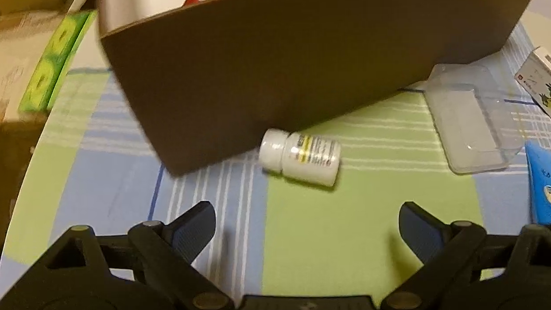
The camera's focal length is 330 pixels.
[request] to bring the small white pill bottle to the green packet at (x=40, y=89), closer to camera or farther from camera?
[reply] farther
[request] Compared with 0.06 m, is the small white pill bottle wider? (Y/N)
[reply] N
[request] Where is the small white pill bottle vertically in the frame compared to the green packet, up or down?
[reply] down
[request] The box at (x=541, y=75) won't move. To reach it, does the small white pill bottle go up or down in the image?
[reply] up
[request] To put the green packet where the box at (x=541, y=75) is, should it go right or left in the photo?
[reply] right
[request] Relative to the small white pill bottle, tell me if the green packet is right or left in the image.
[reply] left
